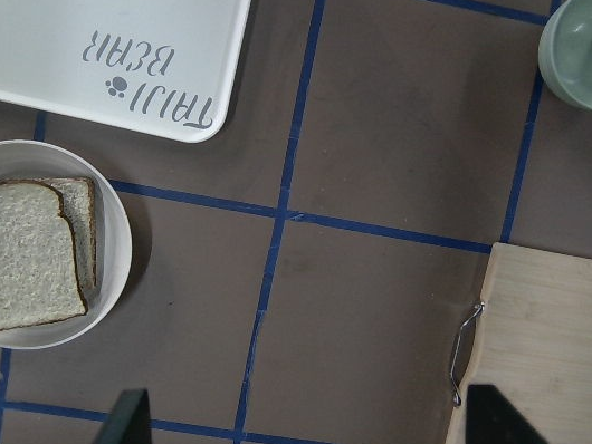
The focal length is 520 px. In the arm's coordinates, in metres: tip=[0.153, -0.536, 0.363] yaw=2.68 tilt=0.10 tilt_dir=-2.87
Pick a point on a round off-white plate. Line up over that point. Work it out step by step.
Round off-white plate: at (9, 160)
Spot straight below the gripper: (252, 251)
Gap right in the picture ≈ -0.227 m
Gap up in the picture ≈ 0.096 m
Picture right, in the arm's axes = (cos(yaw), sin(yaw)) = (cos(2.68), sin(2.68)) = (-0.895, 0.445)
Picture up, in the arm's axes = (-sin(yaw), cos(yaw)) = (-0.445, -0.895)
Move = gap right × picture right + gap up × picture up = -0.227 × (-0.895, 0.445) + 0.096 × (-0.445, -0.895) = (0.160, -0.187) m
Target = tip + move = (0.153, -0.536) + (0.160, -0.187) = (0.313, -0.723) m
Distance to move = √(0.160² + (-0.187)²) = 0.246 m
Already lined up (within 0.02 m)? 0.246 ≥ 0.02, so no
